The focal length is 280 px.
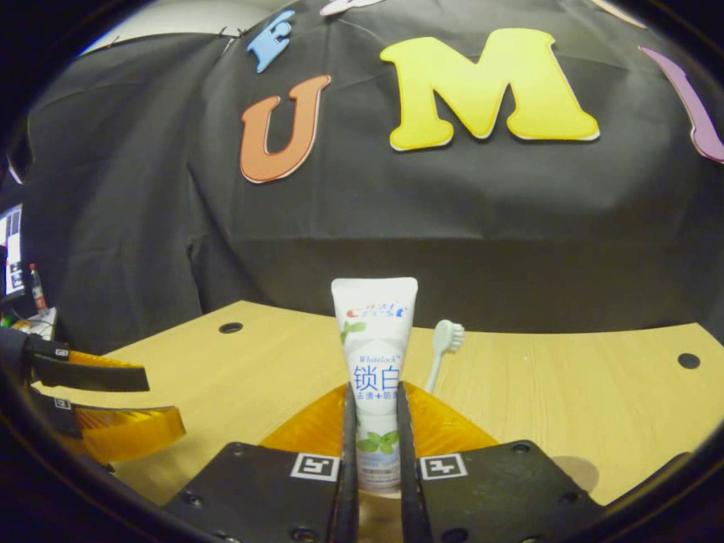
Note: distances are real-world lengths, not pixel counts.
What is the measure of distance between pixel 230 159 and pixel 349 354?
2.763ft

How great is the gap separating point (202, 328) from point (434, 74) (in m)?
0.75

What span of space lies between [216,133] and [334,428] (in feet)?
3.31

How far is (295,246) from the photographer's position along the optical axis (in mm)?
600

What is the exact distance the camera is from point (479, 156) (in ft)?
1.21

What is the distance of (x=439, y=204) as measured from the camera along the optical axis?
422mm

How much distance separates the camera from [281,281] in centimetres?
64.9

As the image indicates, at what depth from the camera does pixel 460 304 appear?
43.5 cm

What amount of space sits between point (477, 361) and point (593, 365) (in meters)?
0.18

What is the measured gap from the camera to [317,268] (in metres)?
0.58

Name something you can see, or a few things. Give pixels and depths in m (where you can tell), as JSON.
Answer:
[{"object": "toothpaste", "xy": [374, 354], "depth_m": 0.131}, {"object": "toothbrush", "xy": [440, 349]}]

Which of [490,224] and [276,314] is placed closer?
[490,224]

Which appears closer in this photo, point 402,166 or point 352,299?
point 352,299

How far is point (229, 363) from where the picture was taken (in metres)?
0.36

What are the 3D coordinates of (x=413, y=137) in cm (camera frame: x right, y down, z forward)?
(9.0, -27.4, 42.6)

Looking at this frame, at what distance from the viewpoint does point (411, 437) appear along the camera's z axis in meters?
0.08

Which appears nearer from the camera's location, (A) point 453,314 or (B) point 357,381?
(B) point 357,381

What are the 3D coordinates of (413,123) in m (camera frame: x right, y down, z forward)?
(0.089, -0.308, 0.419)
